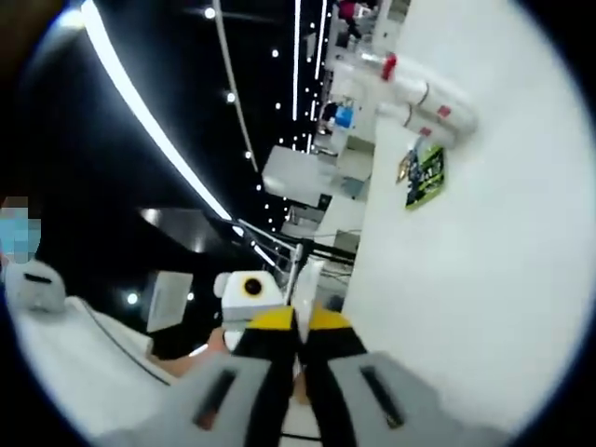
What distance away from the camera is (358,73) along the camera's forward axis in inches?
7.28

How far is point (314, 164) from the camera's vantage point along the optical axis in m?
4.663

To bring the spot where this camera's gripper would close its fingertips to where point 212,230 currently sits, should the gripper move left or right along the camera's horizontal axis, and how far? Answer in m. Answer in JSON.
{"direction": "left", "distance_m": 0.363}

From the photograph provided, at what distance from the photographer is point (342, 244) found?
205.3cm

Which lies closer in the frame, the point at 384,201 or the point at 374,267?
the point at 374,267

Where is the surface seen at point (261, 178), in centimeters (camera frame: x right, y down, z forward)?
(-100.6, -112.7, 501.6)

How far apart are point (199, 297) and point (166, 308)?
158.5cm

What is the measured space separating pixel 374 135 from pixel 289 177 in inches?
99.32

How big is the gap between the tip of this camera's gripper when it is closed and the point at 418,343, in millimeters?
155

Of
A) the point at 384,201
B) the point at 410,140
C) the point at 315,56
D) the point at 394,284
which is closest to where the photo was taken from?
the point at 394,284

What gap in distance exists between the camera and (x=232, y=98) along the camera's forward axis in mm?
2516

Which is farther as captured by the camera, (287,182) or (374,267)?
(287,182)

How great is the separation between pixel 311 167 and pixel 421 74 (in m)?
4.661

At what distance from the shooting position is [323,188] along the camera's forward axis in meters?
4.512

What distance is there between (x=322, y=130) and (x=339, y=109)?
2.473 metres

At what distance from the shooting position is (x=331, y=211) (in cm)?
212.2

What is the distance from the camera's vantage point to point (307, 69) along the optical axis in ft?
15.229

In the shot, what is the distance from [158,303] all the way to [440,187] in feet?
9.676

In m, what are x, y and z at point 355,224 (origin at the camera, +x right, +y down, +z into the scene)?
(0.604, 0.043, 2.048)

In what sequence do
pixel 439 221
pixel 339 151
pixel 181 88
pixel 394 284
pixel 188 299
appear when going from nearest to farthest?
1. pixel 439 221
2. pixel 394 284
3. pixel 181 88
4. pixel 188 299
5. pixel 339 151

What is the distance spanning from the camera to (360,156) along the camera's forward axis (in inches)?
138.51

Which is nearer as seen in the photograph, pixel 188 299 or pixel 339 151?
pixel 188 299

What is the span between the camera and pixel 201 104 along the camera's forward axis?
225.3cm

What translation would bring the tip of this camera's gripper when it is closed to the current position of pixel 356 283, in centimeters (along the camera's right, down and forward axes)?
(14.1, 11.3, 36.1)

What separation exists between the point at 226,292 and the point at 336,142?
11.691 feet

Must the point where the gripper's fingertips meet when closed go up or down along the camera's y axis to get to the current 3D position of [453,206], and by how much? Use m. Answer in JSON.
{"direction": "up", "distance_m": 0.073}

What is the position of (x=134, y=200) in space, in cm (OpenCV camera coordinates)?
(-203.3, -25.0, 176.0)
